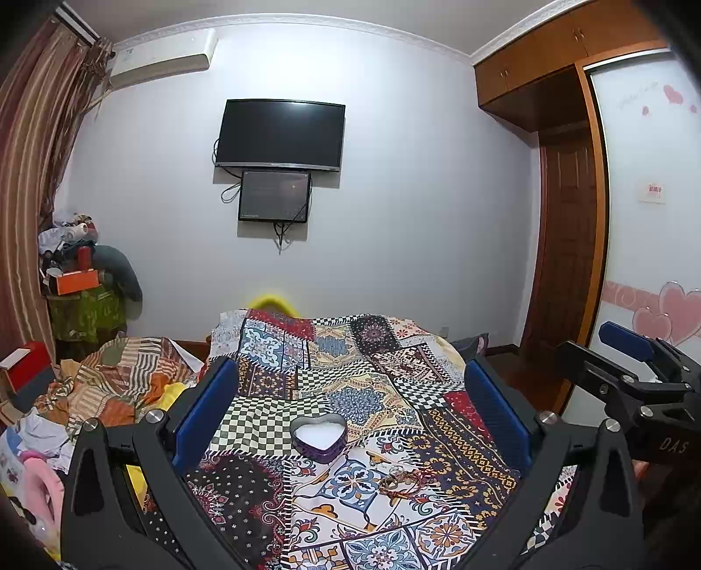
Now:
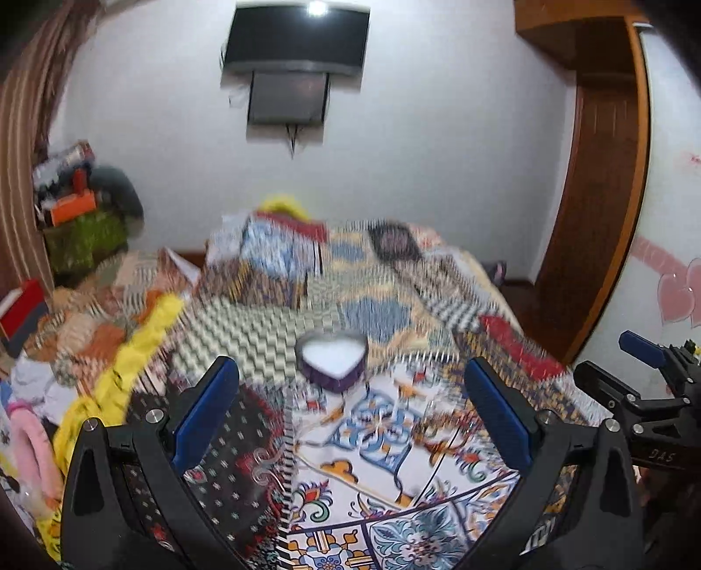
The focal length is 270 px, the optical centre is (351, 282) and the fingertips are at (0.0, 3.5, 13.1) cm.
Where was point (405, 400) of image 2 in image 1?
[375, 464]
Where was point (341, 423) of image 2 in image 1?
[326, 482]
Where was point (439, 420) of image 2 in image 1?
[400, 477]
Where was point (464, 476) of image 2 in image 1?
[415, 512]
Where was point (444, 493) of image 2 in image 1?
[399, 522]
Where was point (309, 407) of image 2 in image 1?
[303, 472]
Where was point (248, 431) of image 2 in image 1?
[257, 489]
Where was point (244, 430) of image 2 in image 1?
[254, 488]
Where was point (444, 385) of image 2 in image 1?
[407, 453]
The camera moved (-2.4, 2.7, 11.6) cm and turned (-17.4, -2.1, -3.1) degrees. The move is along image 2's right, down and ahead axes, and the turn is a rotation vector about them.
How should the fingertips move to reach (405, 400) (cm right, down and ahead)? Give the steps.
Same point in image 1: (375, 464)
Lens distortion: too large to triangulate
Depth ≈ 27.8 cm
Right of the camera ≈ 6.1 cm
Down from the camera ≈ 13.1 cm
Offset = (right, down, depth) - fingertips = (6.1, 13.1, 27.8) - (0.0, 3.5, 13.1) = (6.1, 9.6, 14.7) cm
Between the fingers? no
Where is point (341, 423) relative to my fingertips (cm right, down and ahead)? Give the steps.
Same point in image 1: (326, 482)
Lens distortion: too large to triangulate
Depth ≈ 25.7 cm
Right of the camera ≈ -1.0 cm
Down from the camera ≈ 14.9 cm
Offset = (right, down, depth) - fingertips = (-1.0, 14.9, 25.7) - (0.0, 3.5, 13.1) = (-1.0, 11.4, 12.6) cm
Between the fingers? no
